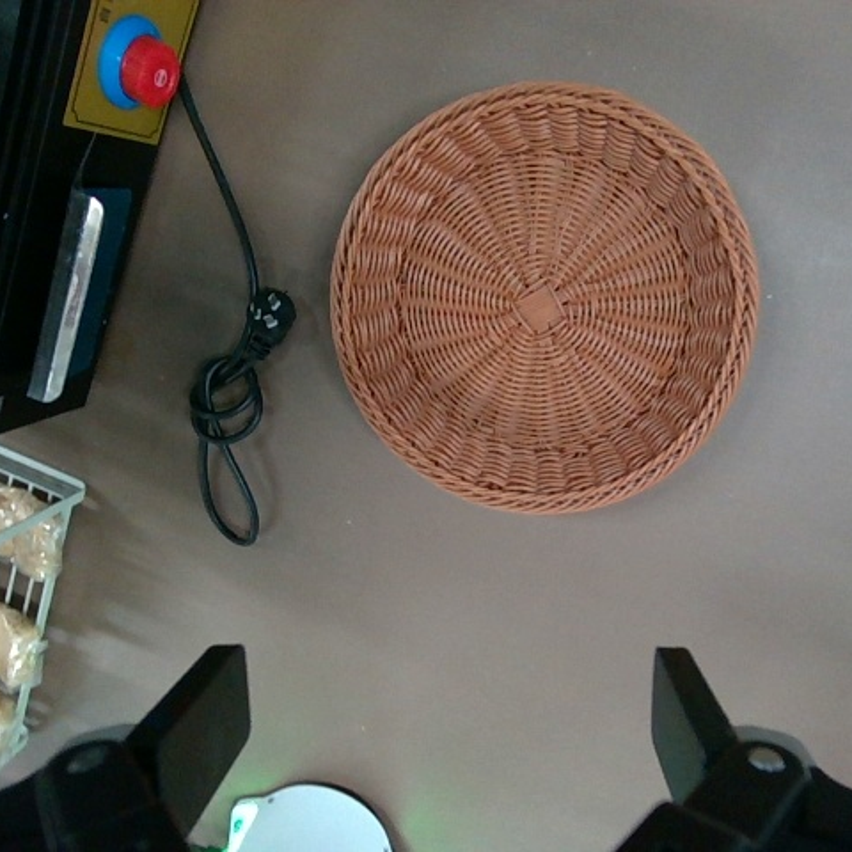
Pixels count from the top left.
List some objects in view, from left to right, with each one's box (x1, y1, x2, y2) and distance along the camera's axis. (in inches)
black power cord: [179, 78, 296, 547], 22.7 in
round wicker basket: [332, 83, 758, 513], 19.9 in

